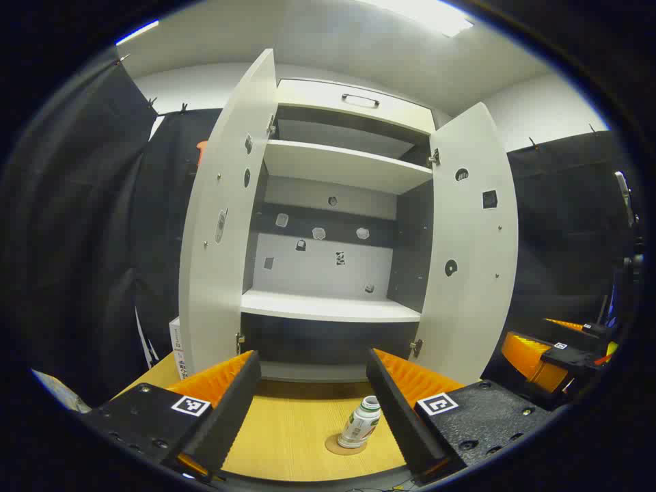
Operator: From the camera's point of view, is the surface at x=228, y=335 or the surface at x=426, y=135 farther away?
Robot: the surface at x=426, y=135
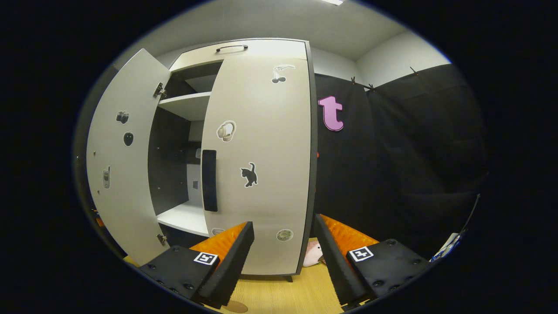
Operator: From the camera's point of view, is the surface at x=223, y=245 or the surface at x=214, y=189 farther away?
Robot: the surface at x=214, y=189
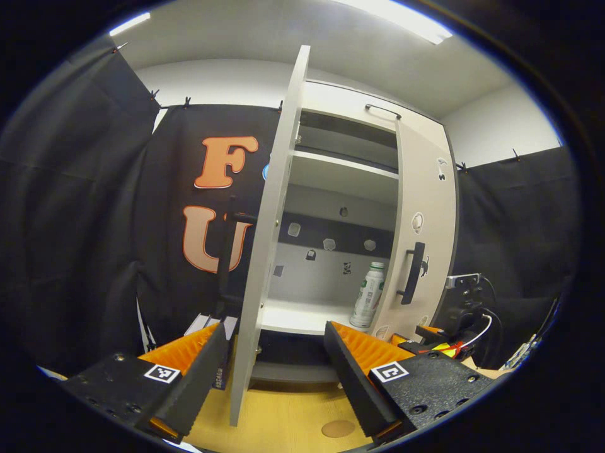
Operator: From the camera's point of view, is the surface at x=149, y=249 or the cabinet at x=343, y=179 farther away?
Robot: the surface at x=149, y=249
